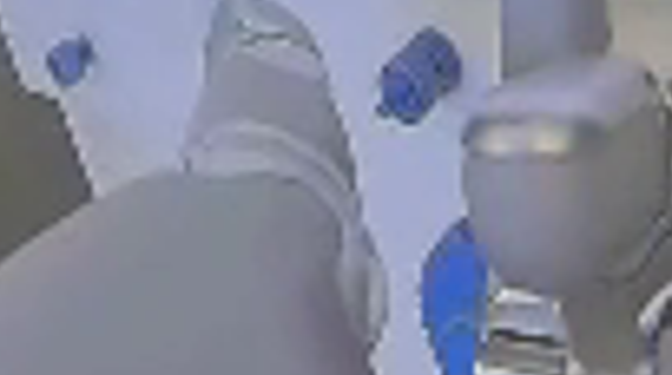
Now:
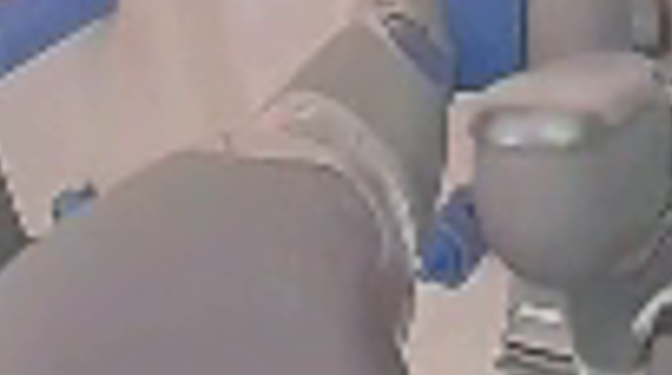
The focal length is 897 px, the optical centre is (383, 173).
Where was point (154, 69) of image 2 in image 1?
out of view
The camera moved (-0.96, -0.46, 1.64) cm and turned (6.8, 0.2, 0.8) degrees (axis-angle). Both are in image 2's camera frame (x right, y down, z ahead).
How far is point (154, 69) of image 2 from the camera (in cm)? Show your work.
Same point in image 1: out of view, so can't triangulate
Depth ≈ 23.5 cm
